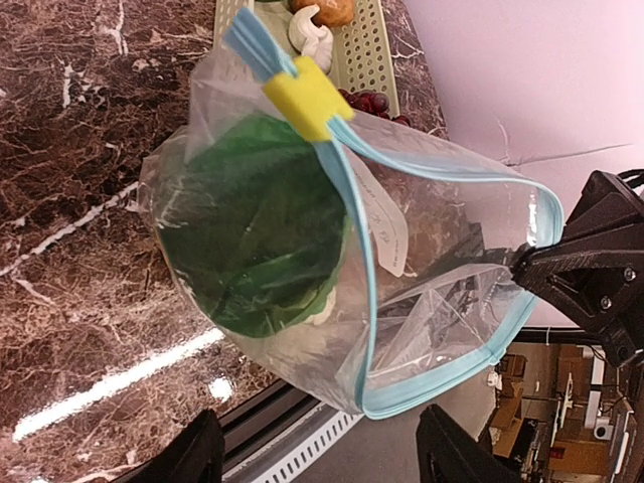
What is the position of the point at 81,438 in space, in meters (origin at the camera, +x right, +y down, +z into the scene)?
(-0.182, 0.153, 0.197)

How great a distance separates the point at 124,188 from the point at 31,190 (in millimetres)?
77

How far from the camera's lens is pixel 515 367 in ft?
8.83

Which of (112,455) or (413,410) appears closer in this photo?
(112,455)

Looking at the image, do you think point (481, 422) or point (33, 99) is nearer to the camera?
point (33, 99)

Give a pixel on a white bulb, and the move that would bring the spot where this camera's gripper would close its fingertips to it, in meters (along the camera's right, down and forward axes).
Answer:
(312,41), offset (-0.003, -0.282, 0.254)

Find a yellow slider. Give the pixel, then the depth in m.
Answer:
(302, 96), 0.077 m

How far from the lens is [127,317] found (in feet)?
0.79

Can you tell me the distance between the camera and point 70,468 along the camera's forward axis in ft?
0.61

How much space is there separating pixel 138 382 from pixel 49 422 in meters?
0.08

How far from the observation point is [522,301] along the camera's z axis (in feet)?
0.49

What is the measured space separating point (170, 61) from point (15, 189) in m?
0.18

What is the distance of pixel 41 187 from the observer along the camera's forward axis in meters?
0.20

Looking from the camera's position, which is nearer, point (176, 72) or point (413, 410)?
point (176, 72)

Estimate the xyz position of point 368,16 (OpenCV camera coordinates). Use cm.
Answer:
(7.5, -30.4, 39.3)

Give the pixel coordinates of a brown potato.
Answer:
[327, 10]

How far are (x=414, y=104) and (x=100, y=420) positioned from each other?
2.112ft

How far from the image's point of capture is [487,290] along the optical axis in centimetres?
14.4

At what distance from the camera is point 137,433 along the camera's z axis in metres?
0.23

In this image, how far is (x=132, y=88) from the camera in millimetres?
249
